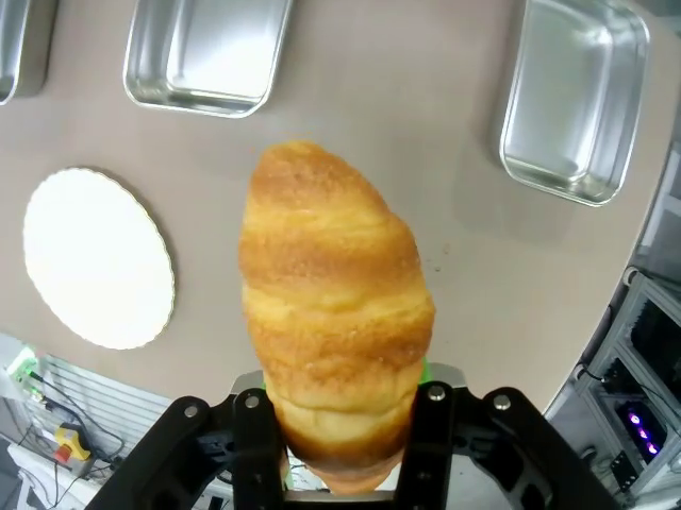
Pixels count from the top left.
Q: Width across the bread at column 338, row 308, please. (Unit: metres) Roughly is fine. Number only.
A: 0.05
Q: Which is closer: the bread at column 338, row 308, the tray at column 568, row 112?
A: bread
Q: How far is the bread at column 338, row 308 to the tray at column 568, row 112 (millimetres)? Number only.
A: 329
